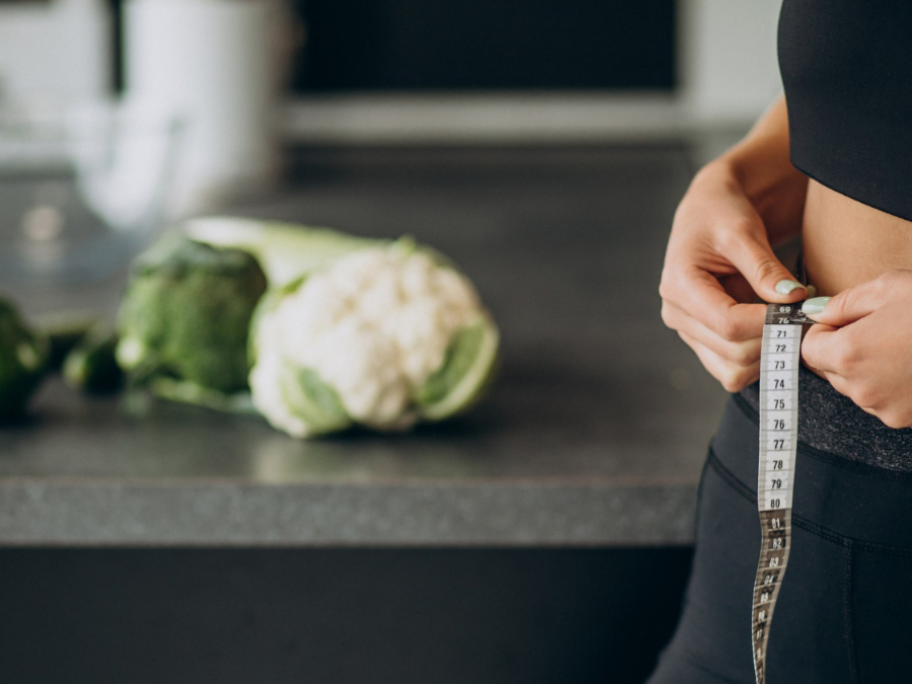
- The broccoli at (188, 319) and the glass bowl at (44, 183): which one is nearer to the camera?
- the broccoli
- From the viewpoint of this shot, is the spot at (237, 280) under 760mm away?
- no
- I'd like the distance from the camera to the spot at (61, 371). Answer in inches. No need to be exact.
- around 54in
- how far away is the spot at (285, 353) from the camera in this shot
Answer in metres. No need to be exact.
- around 1.20m
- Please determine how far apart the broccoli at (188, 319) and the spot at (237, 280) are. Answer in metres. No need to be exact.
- around 0.05m
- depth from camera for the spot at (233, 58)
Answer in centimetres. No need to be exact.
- around 214cm
